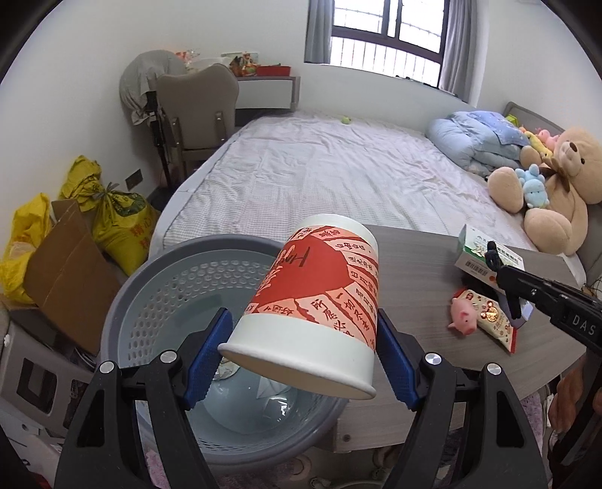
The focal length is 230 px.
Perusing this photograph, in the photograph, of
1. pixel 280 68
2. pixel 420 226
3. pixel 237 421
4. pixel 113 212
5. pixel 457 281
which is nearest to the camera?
pixel 457 281

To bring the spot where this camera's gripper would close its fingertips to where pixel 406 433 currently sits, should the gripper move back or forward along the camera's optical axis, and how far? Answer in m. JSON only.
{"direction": "forward", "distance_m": 0.020}

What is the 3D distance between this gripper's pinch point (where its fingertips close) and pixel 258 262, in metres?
0.179

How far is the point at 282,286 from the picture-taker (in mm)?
89

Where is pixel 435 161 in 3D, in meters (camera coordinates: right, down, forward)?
(0.683, -0.460, 0.973)

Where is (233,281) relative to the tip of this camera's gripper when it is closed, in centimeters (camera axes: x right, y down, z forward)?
(-9.9, 0.9, 19.5)

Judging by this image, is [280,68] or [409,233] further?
[280,68]

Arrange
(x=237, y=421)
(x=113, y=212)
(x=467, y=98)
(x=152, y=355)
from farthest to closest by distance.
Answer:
(x=467, y=98) → (x=113, y=212) → (x=237, y=421) → (x=152, y=355)

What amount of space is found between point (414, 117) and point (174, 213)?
70.70 inches

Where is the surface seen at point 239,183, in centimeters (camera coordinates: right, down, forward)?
(-17.1, -19.1, 60.8)

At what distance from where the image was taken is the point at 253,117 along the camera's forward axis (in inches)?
49.87

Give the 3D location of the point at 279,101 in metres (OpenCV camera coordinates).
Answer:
(-0.128, -0.874, 1.133)

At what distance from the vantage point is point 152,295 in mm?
248

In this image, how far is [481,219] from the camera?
2.022ft

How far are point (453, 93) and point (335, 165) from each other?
5.746ft

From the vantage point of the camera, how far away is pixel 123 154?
1014 mm

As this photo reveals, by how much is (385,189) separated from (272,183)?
33.8 cm

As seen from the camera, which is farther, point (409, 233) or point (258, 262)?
point (409, 233)

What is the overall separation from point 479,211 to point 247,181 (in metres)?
0.813

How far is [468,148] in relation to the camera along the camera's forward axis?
3.034 feet

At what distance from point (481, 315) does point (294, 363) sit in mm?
293

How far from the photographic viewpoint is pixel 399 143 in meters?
1.089

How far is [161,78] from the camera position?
0.732 m

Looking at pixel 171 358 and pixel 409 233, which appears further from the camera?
pixel 409 233

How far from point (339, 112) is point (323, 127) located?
21.37 inches

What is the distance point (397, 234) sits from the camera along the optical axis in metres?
0.353

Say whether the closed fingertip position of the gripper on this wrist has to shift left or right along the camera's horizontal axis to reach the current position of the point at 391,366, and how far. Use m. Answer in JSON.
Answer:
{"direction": "right", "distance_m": 0.037}
